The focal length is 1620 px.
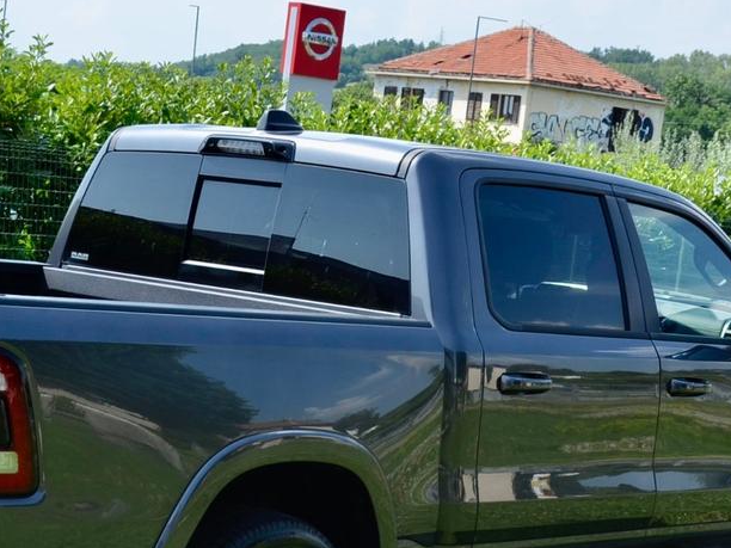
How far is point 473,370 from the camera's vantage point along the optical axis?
206 inches

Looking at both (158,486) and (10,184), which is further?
(10,184)

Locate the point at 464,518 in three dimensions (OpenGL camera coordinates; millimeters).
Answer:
(318, -792, -5256)

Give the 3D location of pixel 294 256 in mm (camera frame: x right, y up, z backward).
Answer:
(-238, 60, -5439)

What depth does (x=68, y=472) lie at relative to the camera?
13.2 feet

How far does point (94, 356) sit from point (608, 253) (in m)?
2.50

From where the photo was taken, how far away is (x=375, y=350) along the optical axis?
4.89 m

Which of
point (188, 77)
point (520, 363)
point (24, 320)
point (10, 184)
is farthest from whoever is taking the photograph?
point (188, 77)

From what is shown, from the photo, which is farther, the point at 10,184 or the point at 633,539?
the point at 10,184

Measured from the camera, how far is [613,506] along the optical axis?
5.86 m

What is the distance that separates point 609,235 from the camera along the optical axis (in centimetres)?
603

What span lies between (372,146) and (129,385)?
1603 mm

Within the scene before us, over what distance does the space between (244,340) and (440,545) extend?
114cm

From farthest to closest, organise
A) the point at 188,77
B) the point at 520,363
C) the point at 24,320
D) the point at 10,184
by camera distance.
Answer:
1. the point at 188,77
2. the point at 10,184
3. the point at 520,363
4. the point at 24,320

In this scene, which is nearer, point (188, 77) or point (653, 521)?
point (653, 521)

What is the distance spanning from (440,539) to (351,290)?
33.4 inches

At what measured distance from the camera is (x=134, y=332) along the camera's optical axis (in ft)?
13.7

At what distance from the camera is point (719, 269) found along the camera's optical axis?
21.6ft

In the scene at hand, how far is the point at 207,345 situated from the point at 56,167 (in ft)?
30.6

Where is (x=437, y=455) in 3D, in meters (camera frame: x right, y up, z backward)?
(0.23, -0.57, -5.12)

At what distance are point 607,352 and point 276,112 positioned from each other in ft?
4.73

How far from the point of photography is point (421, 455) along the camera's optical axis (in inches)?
199

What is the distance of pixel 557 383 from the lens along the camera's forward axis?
18.2ft
